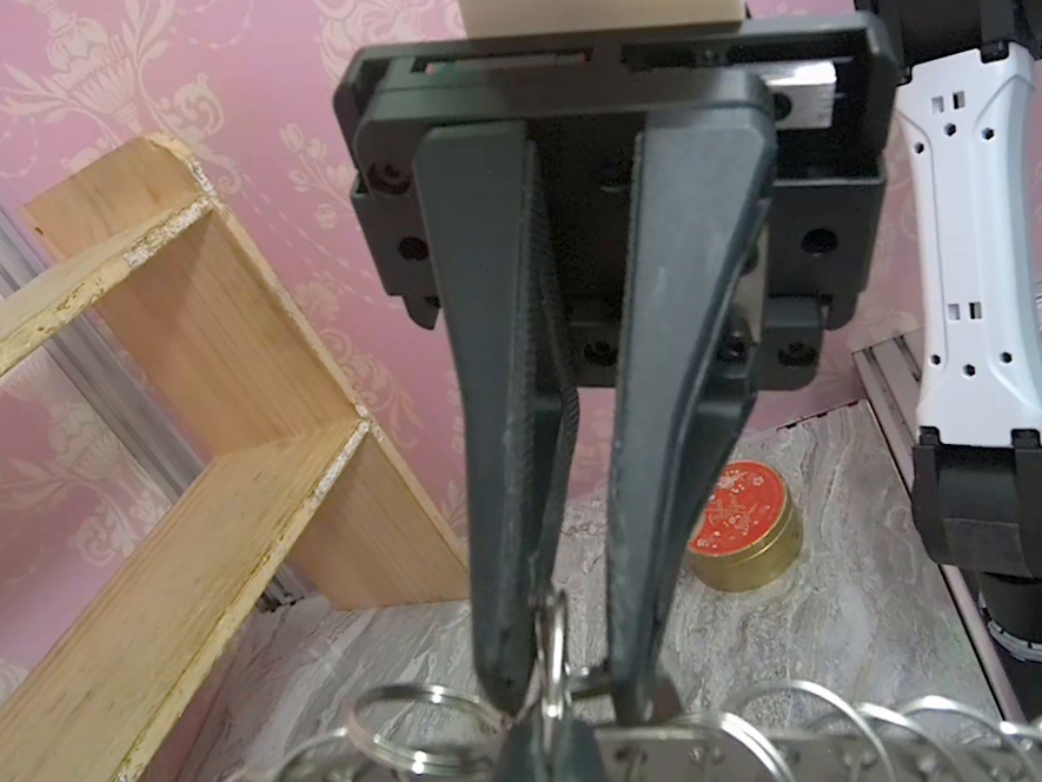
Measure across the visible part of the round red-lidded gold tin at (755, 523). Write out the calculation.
Real size ≈ 9.6 cm
Endpoints: (726, 590), (778, 474)
Size in pixels = sqrt((778 - 726)^2 + (590 - 474)^2) = 127 px
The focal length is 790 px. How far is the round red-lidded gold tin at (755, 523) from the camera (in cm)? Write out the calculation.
Depth = focal length * real size / size in pixels = 790 * 9.6 / 127 = 59.7 cm
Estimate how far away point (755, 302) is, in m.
0.149
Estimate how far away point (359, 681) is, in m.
0.751
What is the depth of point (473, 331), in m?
0.117
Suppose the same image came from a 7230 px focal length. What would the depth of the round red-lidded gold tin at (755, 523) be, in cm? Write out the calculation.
Depth = focal length * real size / size in pixels = 7230 * 9.6 / 127 = 546.5 cm
